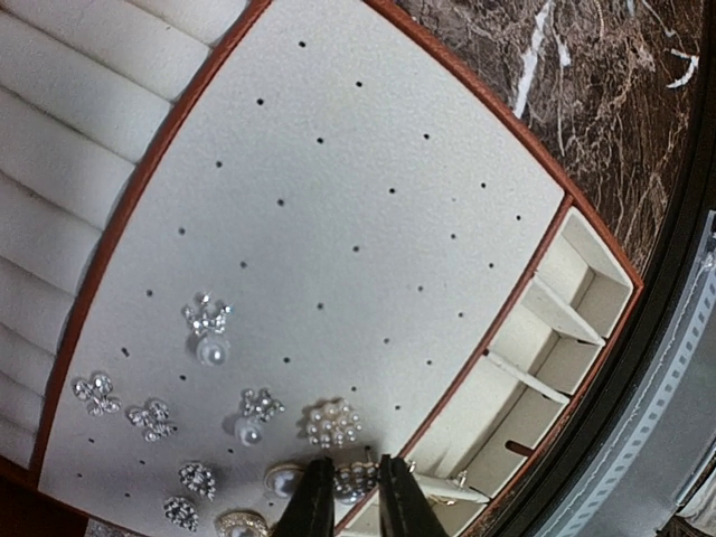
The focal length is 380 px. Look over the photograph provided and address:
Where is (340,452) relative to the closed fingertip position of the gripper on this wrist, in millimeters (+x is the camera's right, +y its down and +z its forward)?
(-5, -7, -1)

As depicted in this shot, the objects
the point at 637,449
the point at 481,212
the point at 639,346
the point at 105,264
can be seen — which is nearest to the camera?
the point at 105,264

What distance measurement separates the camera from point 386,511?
65mm

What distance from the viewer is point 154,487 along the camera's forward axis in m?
0.080

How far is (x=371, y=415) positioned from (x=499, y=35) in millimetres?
119

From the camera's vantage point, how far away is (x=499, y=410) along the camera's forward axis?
135 mm

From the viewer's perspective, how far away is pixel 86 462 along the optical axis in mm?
73

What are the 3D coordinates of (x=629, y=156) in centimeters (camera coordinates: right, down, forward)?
(12.0, -4.9, 12.9)

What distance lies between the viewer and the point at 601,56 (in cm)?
11.3

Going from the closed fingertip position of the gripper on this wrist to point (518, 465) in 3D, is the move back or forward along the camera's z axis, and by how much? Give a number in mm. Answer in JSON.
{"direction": "forward", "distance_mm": 28}

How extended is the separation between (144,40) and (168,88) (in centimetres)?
1.2

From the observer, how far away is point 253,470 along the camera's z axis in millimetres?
87

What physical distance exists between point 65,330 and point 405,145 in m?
0.083

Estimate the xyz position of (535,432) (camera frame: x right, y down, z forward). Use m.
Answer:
(0.070, 0.061, 0.123)

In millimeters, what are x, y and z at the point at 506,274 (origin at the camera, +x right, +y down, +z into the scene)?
(41, 1, 94)

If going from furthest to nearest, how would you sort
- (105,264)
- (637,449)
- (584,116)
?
1. (637,449)
2. (584,116)
3. (105,264)

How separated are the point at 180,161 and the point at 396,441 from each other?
86 millimetres

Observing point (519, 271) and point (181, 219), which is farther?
point (519, 271)

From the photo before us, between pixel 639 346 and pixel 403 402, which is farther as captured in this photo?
pixel 639 346

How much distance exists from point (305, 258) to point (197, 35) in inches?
2.00

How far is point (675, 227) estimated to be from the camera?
0.154 m

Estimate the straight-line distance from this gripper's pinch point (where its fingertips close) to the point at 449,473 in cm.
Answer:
6.5

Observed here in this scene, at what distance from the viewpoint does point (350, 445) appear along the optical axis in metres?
0.092

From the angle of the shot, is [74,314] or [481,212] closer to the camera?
[74,314]

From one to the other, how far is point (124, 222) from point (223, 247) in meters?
0.021

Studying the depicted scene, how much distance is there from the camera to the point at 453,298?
9.0 cm

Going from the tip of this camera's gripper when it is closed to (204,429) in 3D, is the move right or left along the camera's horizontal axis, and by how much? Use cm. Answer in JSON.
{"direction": "left", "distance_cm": 3.6}
